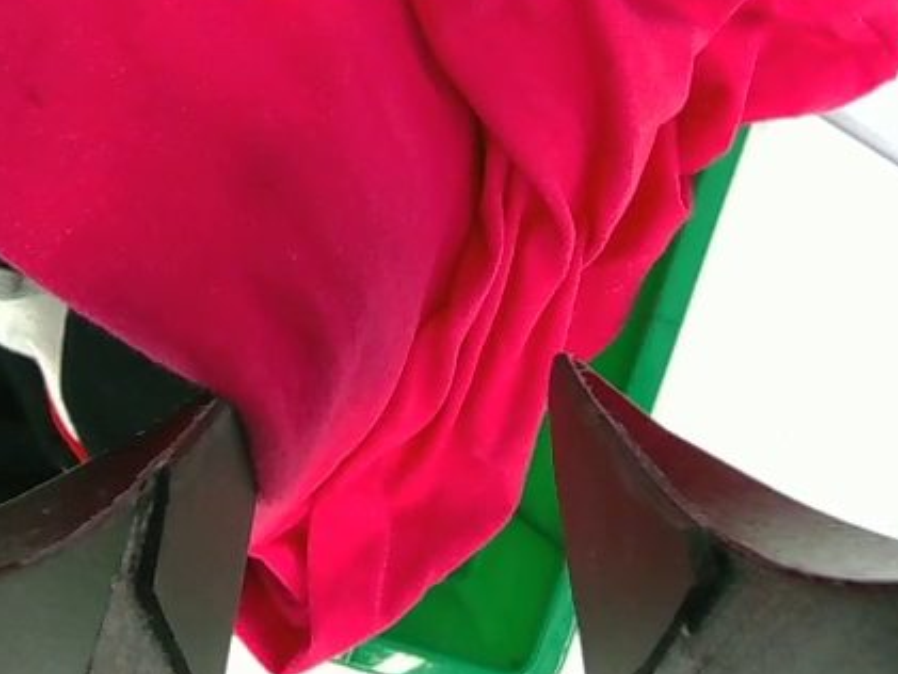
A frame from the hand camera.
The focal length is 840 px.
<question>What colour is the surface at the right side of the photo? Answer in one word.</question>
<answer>White</answer>
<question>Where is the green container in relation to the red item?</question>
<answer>The green container is partly underneath the red cloth.</answer>
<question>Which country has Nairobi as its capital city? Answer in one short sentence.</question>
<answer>Nairobi is the capital of Kenya.</answer>
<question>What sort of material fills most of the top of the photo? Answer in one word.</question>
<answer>Fabric</answer>
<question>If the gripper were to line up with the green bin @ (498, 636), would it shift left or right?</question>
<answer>right</answer>
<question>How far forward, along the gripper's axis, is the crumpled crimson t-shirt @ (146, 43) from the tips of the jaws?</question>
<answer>0.019 m</answer>
